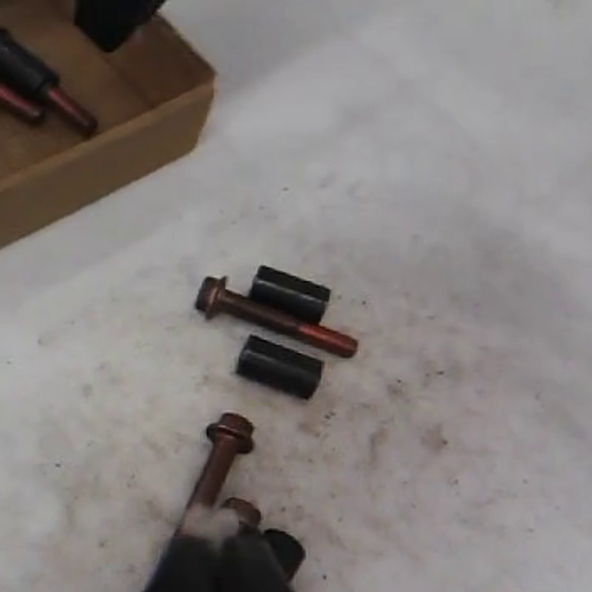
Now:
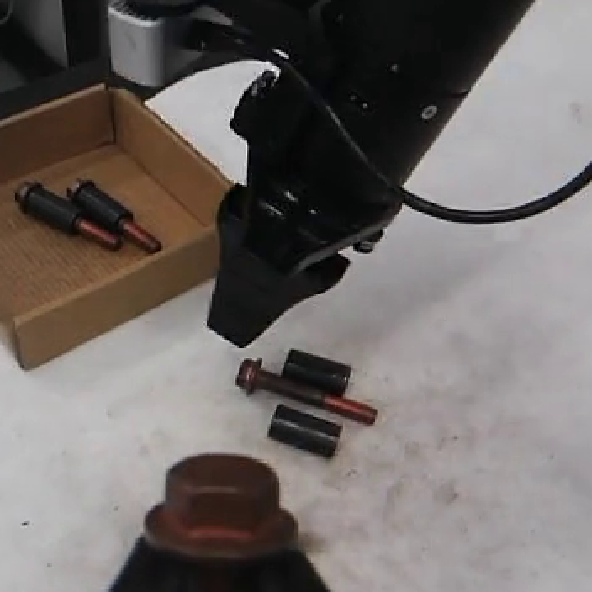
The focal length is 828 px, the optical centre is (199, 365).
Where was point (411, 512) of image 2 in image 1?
[397, 462]
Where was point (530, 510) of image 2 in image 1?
[521, 458]
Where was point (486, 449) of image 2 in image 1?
[473, 388]
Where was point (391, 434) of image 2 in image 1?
[371, 369]
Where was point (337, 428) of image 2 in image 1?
[318, 364]
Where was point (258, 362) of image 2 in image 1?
[222, 281]
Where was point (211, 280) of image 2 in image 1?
[159, 171]
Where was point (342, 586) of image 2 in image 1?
[327, 553]
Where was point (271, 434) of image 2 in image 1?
[240, 370]
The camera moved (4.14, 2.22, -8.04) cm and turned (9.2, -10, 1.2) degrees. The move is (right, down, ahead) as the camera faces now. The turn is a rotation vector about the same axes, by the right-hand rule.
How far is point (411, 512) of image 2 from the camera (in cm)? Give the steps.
In image 1: (397, 462)
Lens distortion: small
With the camera's turn undone = (397, 462) rotated by (-9.2, 10, -1.2) degrees = (572, 605)
Disparity in x = 572 - 411 = 161 px
Pixels from centre = 572 - 199 = 373 px
Depth = (focal length × move right - pixels from centre × move ahead) / disparity = (828 × 4.14 - 373 × (-8.04)) / 161 = (3427.92 - (-2998.92)) / 161 = 6426.84 / 161 = 39.9 cm
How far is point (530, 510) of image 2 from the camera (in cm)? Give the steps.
In image 1: (521, 458)
Lens distortion: small
With the camera's turn undone = (521, 458) rotated by (-9.2, 10, -1.2) degrees = (720, 603)
Disparity in x = 720 - 530 = 190 px
Pixels from centre = 720 - 199 = 521 px
Depth = (focal length × move right - pixels from centre × move ahead) / disparity = (828 × 4.14 - 521 × (-8.04)) / 190 = (3427.92 - (-4188.84)) / 190 = 7616.76 / 190 = 40.1 cm
